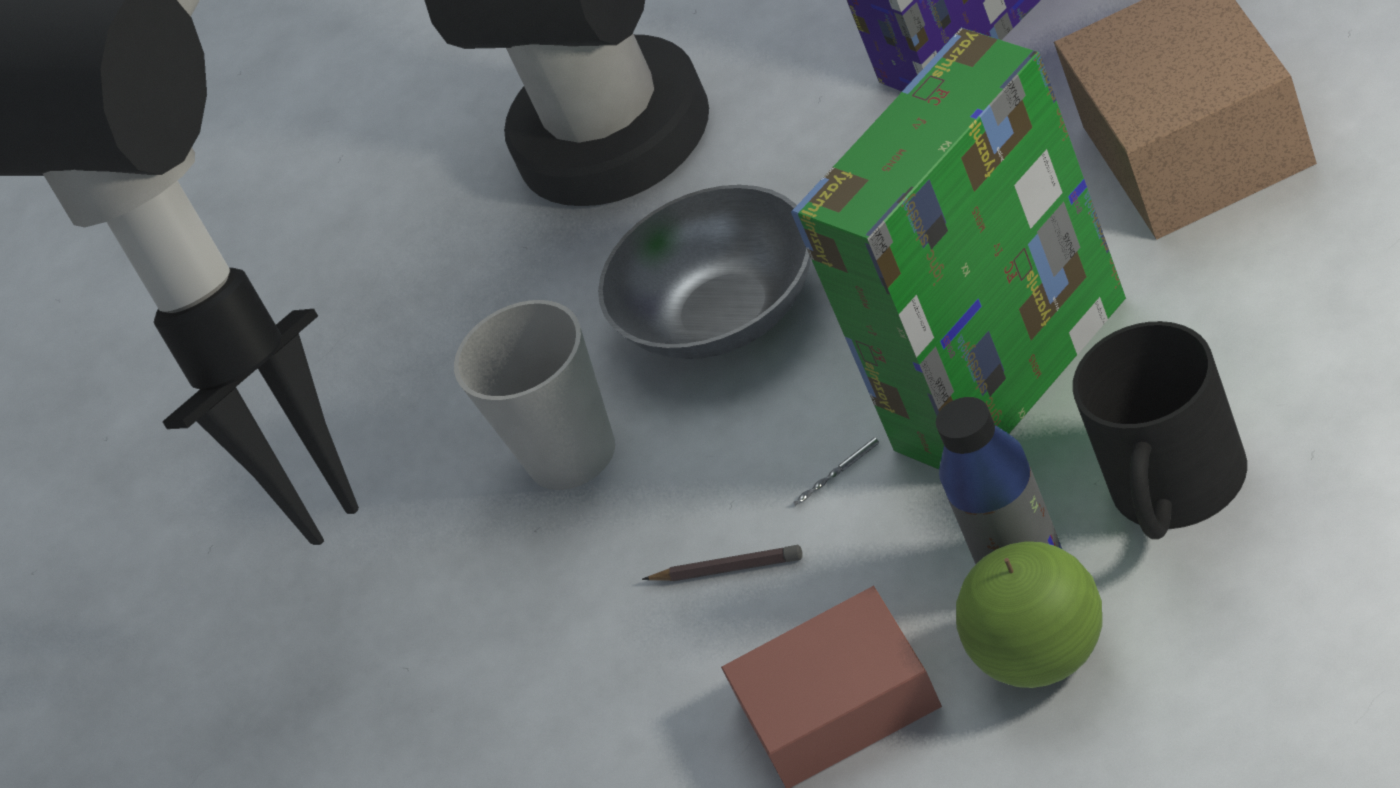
Distance of the cup at (538, 391) from camera < 1 meter? Write 1 for yes and 0 for no.
Answer:
0
Estimate the camera's range to the box at (831, 687).
Answer:
roughly 2.08 meters
Of the two, pixel (1097, 612) and pixel (51, 350), which one is farther back?
Answer:
pixel (51, 350)
does the camera sit more than 5 meters from pixel (930, 569)
Write 1 for yes and 0 for no.
Answer:
0
Find the real distance, not the image one, between the cup at (538, 391) and the box at (831, 687).
Answer:
roughly 0.28 meters
